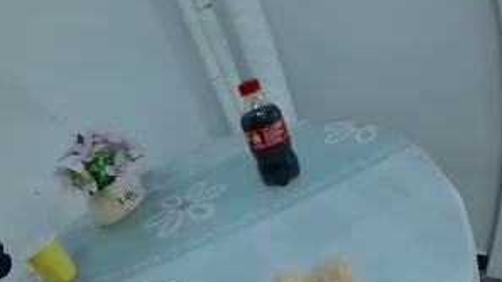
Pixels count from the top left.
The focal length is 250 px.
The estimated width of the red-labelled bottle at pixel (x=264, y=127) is six centimetres.
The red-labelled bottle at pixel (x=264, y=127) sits thirty-four centimetres from the camera.
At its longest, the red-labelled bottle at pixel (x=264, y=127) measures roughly sixteen centimetres.
